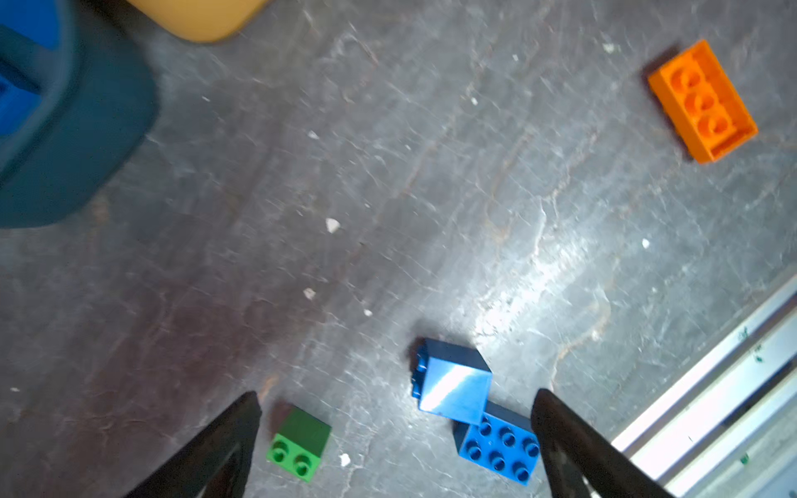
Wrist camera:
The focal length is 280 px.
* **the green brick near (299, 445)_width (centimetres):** 3.2
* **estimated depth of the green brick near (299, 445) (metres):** 0.175
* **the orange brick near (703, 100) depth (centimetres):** 17.9
